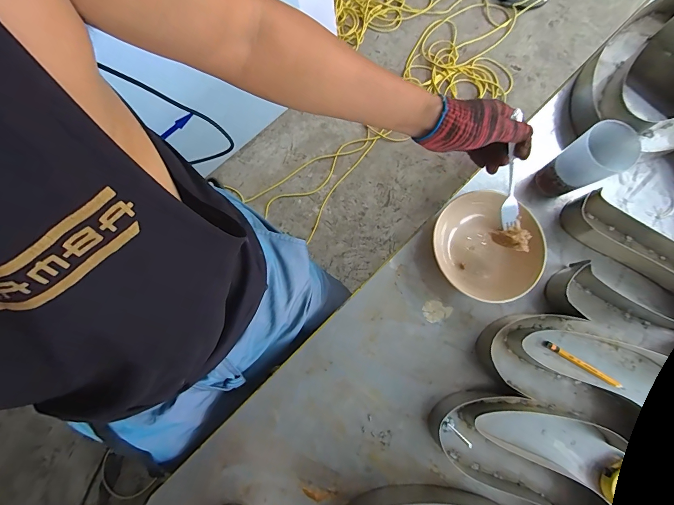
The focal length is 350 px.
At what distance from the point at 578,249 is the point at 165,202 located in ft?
2.05

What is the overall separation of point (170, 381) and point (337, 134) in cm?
123.6

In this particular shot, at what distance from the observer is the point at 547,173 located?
1.844 feet

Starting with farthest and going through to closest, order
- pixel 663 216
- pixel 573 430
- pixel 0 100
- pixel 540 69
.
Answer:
pixel 540 69 > pixel 663 216 > pixel 573 430 > pixel 0 100

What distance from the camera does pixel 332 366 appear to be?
21.18 inches

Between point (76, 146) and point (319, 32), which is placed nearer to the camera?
point (76, 146)

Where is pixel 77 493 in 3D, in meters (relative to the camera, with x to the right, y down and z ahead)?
(-0.873, 0.809, 1.167)

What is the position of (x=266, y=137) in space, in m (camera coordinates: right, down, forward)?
(-0.284, -0.461, 1.395)

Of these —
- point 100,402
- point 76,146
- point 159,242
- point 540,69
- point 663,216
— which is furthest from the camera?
point 540,69

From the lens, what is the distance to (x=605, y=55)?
2.050 feet

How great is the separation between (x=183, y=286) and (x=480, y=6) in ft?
5.96

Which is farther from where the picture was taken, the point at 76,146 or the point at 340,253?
the point at 340,253

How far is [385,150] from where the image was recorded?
141.9 centimetres

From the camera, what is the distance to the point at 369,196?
1.37 metres

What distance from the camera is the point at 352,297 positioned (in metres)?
0.56

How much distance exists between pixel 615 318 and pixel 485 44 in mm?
1387

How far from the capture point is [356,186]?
4.512 ft

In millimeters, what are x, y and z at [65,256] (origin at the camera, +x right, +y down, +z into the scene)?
(-156, 2, 200)

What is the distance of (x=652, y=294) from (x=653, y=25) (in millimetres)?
500

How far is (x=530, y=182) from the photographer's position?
1.994ft

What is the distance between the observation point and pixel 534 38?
1.51 m

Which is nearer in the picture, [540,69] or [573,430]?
[573,430]

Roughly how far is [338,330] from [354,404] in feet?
0.37
